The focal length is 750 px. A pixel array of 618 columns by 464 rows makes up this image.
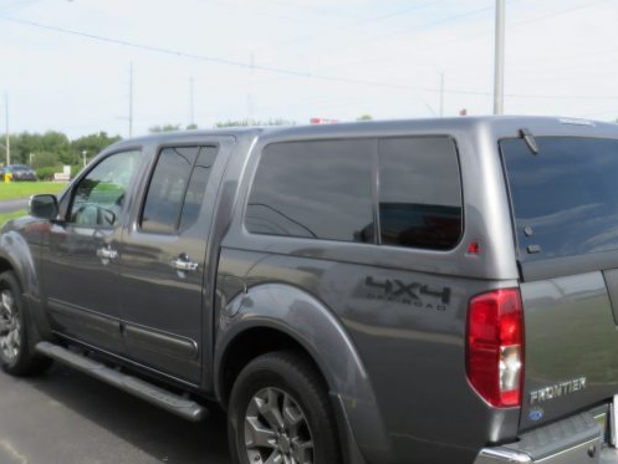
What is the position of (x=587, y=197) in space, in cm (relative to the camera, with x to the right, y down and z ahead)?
(119, -15, 313)

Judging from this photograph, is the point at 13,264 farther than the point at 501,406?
Yes

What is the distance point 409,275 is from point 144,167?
239 centimetres

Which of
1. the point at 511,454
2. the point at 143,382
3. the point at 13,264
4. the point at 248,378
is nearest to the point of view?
the point at 511,454

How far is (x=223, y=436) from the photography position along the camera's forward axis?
485 cm

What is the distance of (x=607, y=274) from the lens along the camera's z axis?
2.99 metres

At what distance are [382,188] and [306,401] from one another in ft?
3.22

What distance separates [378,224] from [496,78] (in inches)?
431

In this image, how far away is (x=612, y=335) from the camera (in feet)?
9.82

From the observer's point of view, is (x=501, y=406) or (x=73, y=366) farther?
(x=73, y=366)

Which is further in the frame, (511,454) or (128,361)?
(128,361)

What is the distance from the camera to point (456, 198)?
286 cm

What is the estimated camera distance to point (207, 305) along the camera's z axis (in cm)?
395

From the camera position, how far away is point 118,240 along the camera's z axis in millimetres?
4705

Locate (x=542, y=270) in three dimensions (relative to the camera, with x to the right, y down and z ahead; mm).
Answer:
(876, 144, 2758)

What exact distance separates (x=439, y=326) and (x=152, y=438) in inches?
104

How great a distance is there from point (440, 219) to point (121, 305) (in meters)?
2.48

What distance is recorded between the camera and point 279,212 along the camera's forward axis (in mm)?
3693

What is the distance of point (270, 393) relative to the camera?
3.53 m

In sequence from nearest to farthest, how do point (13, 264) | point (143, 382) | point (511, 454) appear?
point (511, 454), point (143, 382), point (13, 264)

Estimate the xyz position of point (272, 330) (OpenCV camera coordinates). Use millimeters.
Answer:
(-172, 470, 3586)

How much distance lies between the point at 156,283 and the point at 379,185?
1.70m

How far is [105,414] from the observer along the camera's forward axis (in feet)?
17.2
